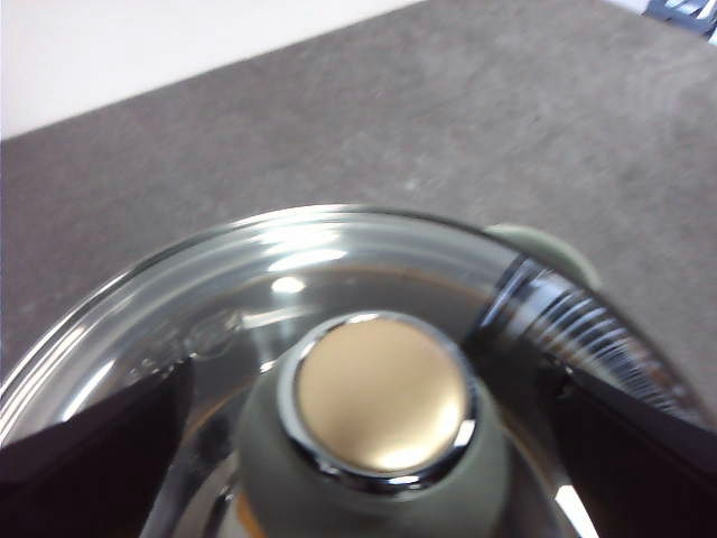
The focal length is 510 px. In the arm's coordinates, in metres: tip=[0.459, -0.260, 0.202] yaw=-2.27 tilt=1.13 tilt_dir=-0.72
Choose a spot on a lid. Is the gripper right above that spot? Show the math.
Lid: pixel (280, 263)
Going straight down, the gripper lands at: (366, 372)
Error right in the image ≈ -0.037 m
Error up in the image ≈ 0.084 m
Image right, in the arm's axes = (cos(yaw), sin(yaw)) = (cos(-2.27), sin(-2.27)) = (-0.644, -0.765)
Image up, in the arm's axes = (-sin(yaw), cos(yaw)) = (0.765, -0.644)
Move = error right × image right + error up × image up = -0.037 × (-0.644, -0.765) + 0.084 × (0.765, -0.644) = (0.088, -0.026) m
Goal = tip + move = (0.459, -0.260) + (0.088, -0.026) = (0.547, -0.286) m
Length of the move = √(0.088² + (-0.026)²) = 0.092 m
Lined up (within 0.02 m)? 0.092 ≥ 0.02, so no
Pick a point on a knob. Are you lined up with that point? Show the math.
Knob: pixel (379, 395)
Going straight down, the gripper lands at: (366, 372)
Error right in the image ≈ 0.002 m
Error up in the image ≈ -0.012 m
Image right, in the arm's axes = (cos(yaw), sin(yaw)) = (cos(-2.27), sin(-2.27)) = (-0.644, -0.765)
Image up, in the arm's axes = (-sin(yaw), cos(yaw)) = (0.765, -0.644)
Move = error right × image right + error up × image up = 0.002 × (-0.644, -0.765) + (-0.012) × (0.765, -0.644) = (-0.010, 0.006) m
Goal = tip + move = (0.459, -0.260) + (-0.010, 0.006) = (0.449, -0.254) m
Length of the move = √((-0.010)² + 0.006²) = 0.012 m
Lined up (within 0.02 m)? 0.012 < 0.02, so yes
